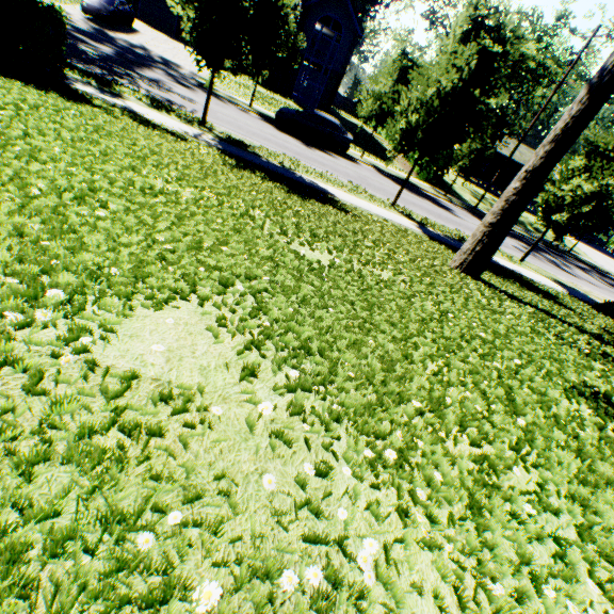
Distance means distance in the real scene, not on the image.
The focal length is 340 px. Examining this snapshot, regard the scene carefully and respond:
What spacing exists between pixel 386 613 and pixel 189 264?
116 inches

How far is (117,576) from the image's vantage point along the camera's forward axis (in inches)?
50.0

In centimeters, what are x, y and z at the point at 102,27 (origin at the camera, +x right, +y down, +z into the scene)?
(-1386, -1903, 2288)

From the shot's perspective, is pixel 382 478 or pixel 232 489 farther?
pixel 382 478

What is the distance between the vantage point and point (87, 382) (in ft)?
6.17

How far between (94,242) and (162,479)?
2.25m

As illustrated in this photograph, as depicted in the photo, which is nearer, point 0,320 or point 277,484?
point 277,484

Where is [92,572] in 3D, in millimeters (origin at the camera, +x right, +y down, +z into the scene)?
(-762, 943, 1262)

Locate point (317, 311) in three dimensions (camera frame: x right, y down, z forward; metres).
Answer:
(0.10, 0.04, 3.45)

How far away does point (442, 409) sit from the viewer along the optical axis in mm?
2958

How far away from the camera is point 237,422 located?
2039 mm

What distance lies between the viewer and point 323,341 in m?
3.04

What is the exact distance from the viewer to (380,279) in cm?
534

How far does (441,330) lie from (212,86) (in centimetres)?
1185

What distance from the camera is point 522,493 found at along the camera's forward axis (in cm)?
242

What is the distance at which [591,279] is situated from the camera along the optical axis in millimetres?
21333

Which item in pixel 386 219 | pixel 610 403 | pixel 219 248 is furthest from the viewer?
pixel 386 219

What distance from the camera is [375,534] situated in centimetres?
179

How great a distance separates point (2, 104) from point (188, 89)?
49.9 ft

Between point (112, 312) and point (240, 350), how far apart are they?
0.91 meters

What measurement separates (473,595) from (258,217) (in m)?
5.26

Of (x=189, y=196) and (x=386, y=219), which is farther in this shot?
(x=386, y=219)

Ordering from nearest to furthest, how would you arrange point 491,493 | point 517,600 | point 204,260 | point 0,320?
point 517,600, point 0,320, point 491,493, point 204,260
